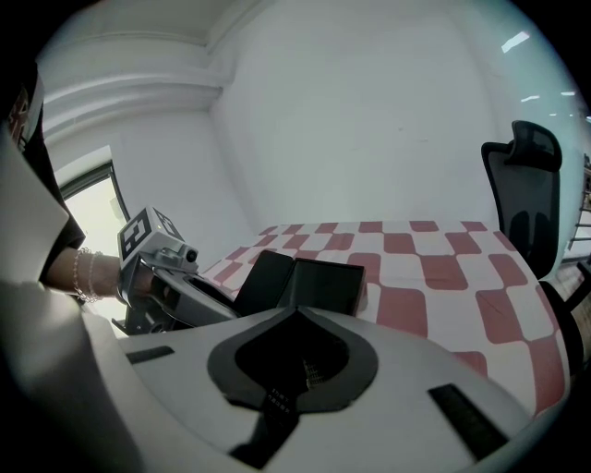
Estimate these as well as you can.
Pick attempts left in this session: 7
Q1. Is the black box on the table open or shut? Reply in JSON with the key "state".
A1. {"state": "open"}

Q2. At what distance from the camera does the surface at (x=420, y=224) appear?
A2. ~11.5 inches

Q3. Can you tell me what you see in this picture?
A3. A black box sits on a table with a red and white checked cloth, with a person's braceleted wrist beside another gripper-like device on the left, a black office chair on the right and a plain white wall behind.

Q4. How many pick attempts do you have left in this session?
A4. 7 pick attempts

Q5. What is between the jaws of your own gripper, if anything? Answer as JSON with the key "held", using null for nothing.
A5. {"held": null}

